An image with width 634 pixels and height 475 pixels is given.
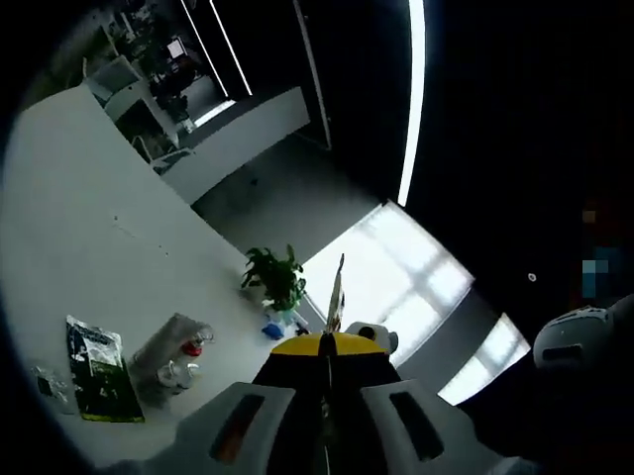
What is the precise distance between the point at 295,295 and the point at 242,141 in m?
2.571

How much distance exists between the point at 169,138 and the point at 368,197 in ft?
9.399

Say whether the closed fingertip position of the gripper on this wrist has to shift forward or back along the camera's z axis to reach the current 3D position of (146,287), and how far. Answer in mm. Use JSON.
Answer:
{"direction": "forward", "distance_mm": 245}

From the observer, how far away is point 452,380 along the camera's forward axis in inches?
67.26

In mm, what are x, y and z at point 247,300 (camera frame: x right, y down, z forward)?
(-390, 335, 1026)

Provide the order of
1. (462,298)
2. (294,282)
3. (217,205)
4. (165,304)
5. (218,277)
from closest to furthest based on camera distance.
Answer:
(165,304), (218,277), (294,282), (462,298), (217,205)

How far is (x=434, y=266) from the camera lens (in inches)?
97.96

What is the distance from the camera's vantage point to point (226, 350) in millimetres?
520

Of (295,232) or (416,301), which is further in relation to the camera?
(295,232)

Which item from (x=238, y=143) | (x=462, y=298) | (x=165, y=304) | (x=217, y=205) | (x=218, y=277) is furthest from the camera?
(x=217, y=205)

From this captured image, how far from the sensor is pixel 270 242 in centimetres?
302.3

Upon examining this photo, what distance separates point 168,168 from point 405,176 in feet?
10.211

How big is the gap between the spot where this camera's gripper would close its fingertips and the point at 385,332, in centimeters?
17.8

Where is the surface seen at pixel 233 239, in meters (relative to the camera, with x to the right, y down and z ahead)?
(-1.395, 0.045, 3.135)

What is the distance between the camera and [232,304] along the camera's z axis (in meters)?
0.818

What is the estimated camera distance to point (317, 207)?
3187 mm

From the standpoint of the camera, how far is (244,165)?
12.724ft

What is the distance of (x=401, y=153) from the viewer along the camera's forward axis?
2524mm

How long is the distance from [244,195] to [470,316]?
399.6cm

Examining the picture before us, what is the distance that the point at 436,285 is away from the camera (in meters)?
2.367

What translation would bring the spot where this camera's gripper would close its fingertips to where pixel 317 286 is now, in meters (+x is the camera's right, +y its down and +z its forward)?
(-0.042, 0.590, 2.544)

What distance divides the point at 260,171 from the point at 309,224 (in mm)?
1585

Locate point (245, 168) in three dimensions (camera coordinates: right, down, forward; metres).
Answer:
(-1.509, -1.364, 3.829)

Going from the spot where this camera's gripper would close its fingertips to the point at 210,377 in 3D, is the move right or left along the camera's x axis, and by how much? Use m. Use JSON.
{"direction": "left", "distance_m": 0.261}

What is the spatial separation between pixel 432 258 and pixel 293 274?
2.168 metres

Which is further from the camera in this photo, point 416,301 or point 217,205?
point 217,205

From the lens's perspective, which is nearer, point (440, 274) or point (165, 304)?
point (165, 304)
